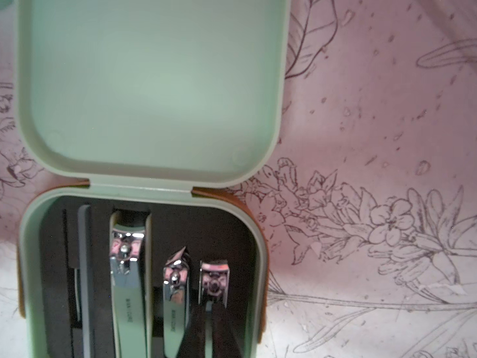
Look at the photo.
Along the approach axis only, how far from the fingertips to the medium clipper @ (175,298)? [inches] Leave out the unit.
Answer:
0.3
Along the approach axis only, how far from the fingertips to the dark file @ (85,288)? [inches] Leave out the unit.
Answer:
0.5
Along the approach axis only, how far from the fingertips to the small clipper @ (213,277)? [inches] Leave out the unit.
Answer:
0.4
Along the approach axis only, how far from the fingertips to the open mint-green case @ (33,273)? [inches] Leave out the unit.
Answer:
0.5
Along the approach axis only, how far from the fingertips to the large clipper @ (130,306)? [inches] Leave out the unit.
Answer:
0.3
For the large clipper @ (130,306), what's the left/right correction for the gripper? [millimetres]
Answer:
left: 37
